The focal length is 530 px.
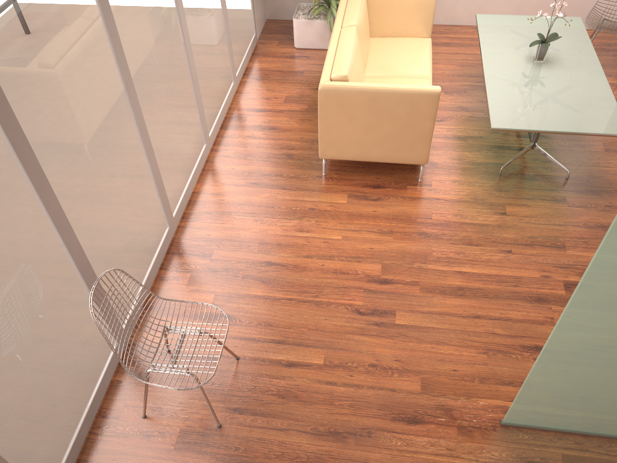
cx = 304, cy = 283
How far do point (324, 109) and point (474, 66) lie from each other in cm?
240

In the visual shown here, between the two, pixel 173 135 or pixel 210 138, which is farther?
pixel 210 138

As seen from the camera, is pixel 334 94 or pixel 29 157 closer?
pixel 29 157

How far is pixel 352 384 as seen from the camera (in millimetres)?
3128

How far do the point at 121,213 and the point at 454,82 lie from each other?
3.68 meters

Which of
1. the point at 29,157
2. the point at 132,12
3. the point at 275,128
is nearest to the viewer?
the point at 29,157

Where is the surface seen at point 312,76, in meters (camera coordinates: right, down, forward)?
(0.08, -2.11, 5.43)

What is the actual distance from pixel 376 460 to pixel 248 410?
77 cm

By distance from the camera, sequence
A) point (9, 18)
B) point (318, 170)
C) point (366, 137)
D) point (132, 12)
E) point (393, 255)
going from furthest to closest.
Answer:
point (318, 170) > point (366, 137) > point (393, 255) > point (132, 12) > point (9, 18)

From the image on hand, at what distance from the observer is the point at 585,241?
12.5ft

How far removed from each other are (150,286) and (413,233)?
6.29 feet

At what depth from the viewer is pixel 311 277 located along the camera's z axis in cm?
368

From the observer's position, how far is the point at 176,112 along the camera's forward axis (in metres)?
3.82

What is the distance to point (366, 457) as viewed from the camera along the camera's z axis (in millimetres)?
2839

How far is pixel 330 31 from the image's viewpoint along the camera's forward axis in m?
5.64

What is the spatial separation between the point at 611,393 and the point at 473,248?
1503mm

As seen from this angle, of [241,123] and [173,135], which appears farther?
[241,123]

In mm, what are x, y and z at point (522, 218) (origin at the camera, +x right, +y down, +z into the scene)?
(1630, -484, 3984)

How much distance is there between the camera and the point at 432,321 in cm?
340

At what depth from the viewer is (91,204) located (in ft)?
9.19

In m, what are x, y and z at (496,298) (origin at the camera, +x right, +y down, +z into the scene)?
(1.26, 0.10, 3.50)

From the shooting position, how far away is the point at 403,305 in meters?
3.49

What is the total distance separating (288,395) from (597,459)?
1.68 metres
